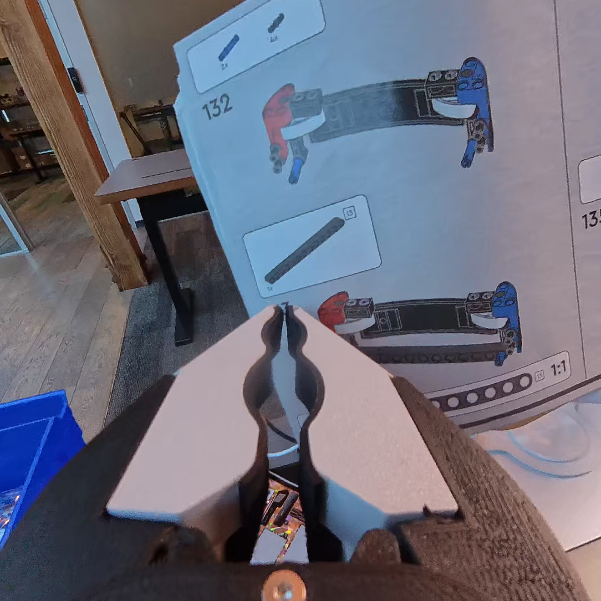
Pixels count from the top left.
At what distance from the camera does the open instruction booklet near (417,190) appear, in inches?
Somewhere near 5.9 in.
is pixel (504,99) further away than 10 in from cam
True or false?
false
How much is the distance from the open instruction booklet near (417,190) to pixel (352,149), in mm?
It comes to 30 mm.
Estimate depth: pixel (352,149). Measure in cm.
It's roughly 15.0 cm from the lens.
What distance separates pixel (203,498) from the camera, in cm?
Approximately 6.2 cm.
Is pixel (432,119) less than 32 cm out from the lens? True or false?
true
